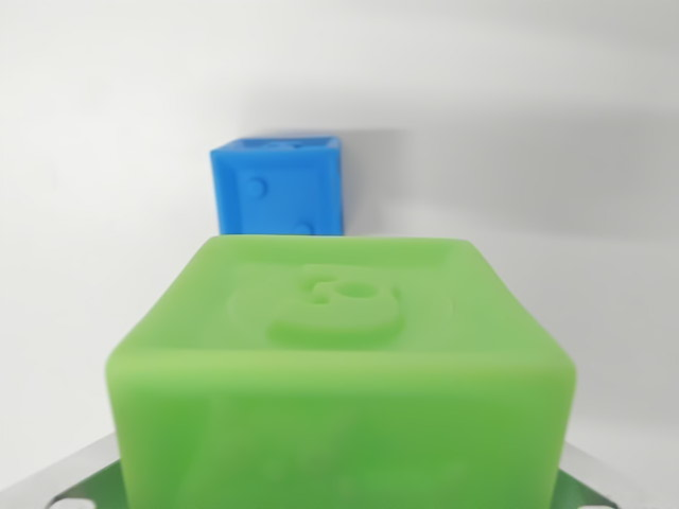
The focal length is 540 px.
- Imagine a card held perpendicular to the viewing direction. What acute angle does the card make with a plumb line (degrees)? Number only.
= 74
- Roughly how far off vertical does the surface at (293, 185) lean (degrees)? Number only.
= 89
